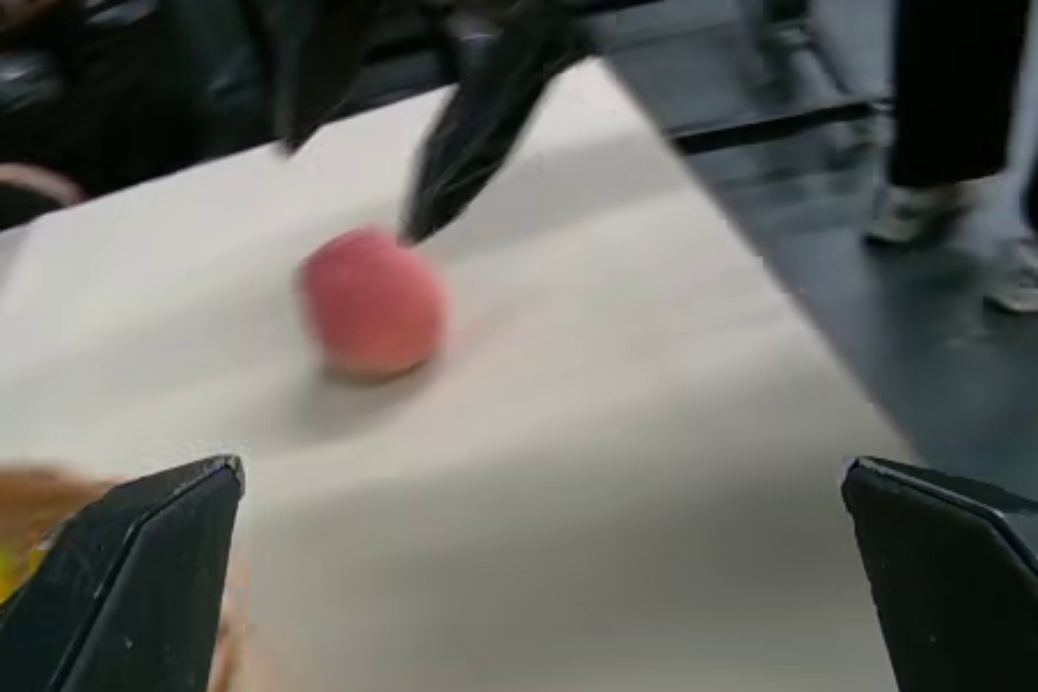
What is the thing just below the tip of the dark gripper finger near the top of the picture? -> It looks like a pinkish-red peach.
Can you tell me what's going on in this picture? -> Dark gripper fingers are seen over a white table with a round, pinkish-red fruit on it, while someone's legs and shoes are visible on the dark floor at the right.
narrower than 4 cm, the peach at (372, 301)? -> no
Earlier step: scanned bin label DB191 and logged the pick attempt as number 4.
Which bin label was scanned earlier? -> The bin label scanned was DB191.
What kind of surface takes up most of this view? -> A white tabletop
